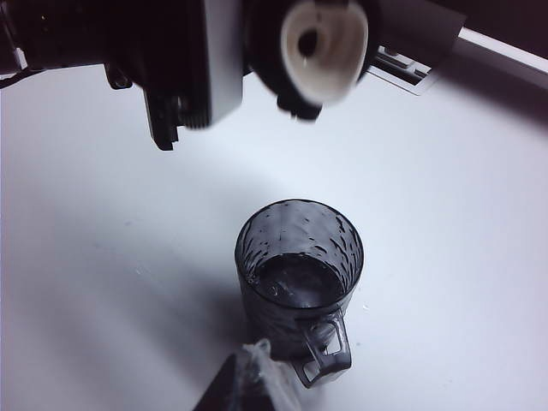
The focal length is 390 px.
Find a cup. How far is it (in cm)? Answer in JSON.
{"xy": [300, 250], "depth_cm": 29.7}
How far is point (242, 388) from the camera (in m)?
0.084
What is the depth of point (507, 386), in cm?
27.8
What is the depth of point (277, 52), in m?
0.159
